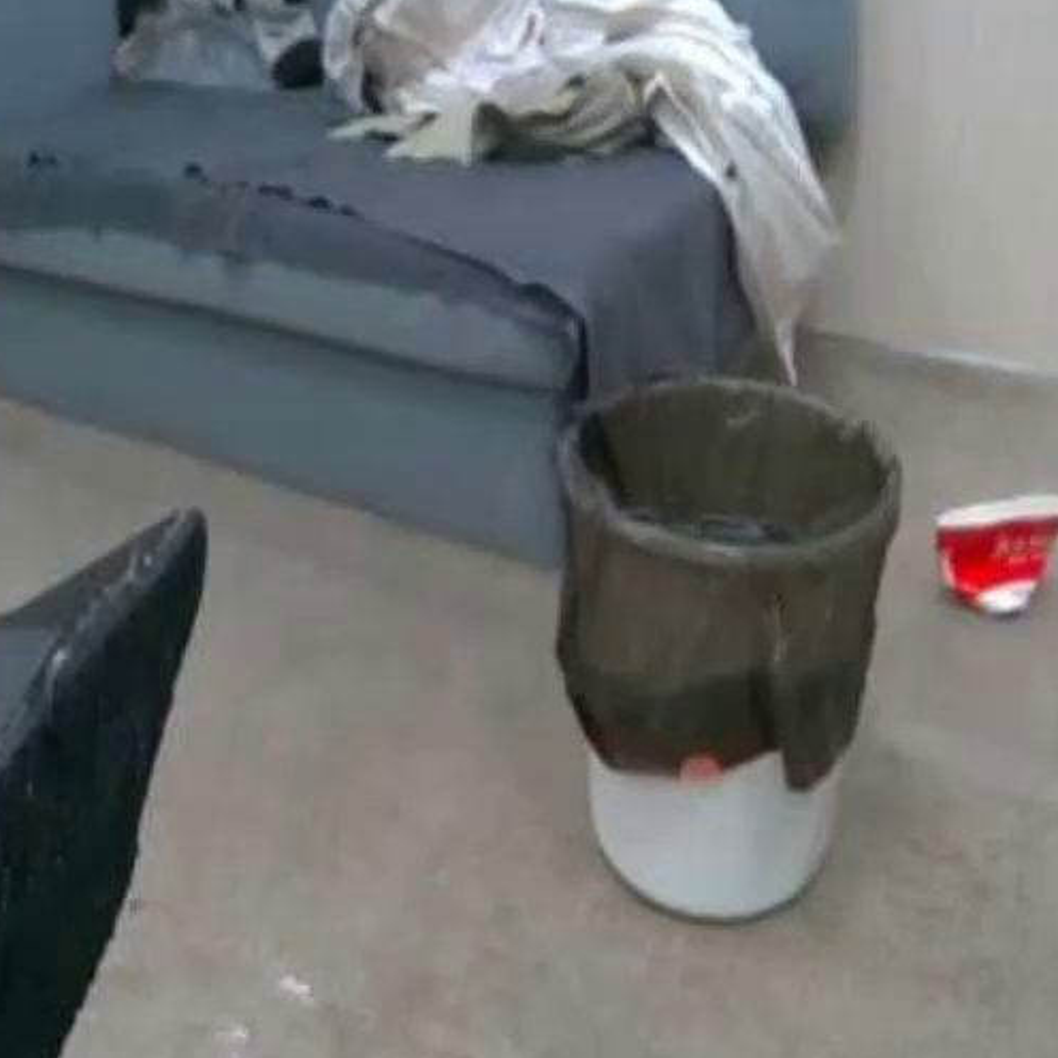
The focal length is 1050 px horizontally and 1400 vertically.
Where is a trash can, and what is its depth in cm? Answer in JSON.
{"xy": [734, 504], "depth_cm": 89.6}
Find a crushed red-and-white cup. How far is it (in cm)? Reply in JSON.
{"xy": [999, 547], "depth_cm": 109.8}
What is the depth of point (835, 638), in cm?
70.5
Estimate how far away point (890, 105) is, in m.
1.583
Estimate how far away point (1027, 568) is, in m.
1.108
